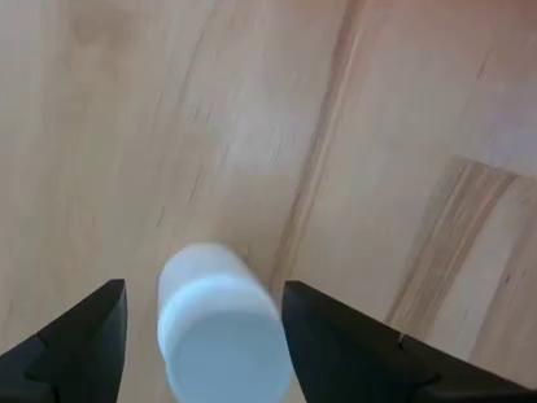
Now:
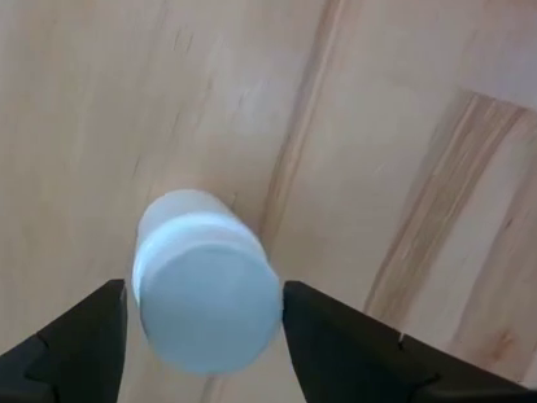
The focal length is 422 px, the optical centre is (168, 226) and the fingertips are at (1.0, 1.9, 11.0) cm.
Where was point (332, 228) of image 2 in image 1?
[340, 279]
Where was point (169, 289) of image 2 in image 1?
[191, 344]
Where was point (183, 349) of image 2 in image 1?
[205, 399]
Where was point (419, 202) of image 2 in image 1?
[420, 259]
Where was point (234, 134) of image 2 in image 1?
[249, 192]
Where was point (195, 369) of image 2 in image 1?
out of view
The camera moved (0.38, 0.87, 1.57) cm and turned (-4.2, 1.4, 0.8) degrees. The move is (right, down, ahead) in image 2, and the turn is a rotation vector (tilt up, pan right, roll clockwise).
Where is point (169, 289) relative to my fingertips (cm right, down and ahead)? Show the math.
In image 1: (191, 344)
Lens distortion: small
Corrected for the turn = (191, 344) rotated by (4.2, -1.4, -0.8) degrees = (182, 311)
Shift in y = 311 - 289 = 22 px
Pixels from centre = 311 - 226 = 85 px
Depth = (focal length · move down - pixels from centre · move ahead) / shift = (422 · 0.87 - 85 · 1.57) / 22 = (367.14 - 133.45) / 22 = 233.69 / 22 = 10.6 cm
Right of the camera = (x - centre x) · depth / focal length = (169 - 168) · 10.6 / 422 = 0.0 cm
Down from the camera = (y - centre y) · depth / focal length = (289 - 226) · 10.6 / 422 = 1.6 cm
From the fingertips = (right, down, depth) - fingertips = (0.0, 1.6, 10.6) - (1.0, 1.9, 11.0) = (-1.0, -0.3, -0.4) cm
If I closed now, would that point be between the fingertips? yes
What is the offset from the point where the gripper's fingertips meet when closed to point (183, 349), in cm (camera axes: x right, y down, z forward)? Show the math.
In image 1: (205, 399)
Lens distortion: small
Corrected for the turn = (205, 399) rotated by (4.2, -1.4, -0.8) degrees = (196, 363)
Shift in y = 363 - 349 = 14 px
Pixels from centre = 363 - 226 = 137 px
Depth = (focal length · move down - pixels from centre · move ahead) / shift = (422 · 0.87 - 137 · 1.57) / 14 = (367.14 - 215.09) / 14 = 152.05 / 14 = 10.9 cm
Right of the camera = (x - centre x) · depth / focal length = (183 - 168) · 10.9 / 422 = 0.4 cm
Down from the camera = (y - centre y) · depth / focal length = (349 - 226) · 10.9 / 422 = 3.2 cm
From the fingertips = (right, down, depth) - fingertips = (0.4, 3.2, 10.9) - (1.0, 1.9, 11.0) = (-0.6, 1.3, -0.1) cm
If I closed now, would that point be between the fingertips? maybe
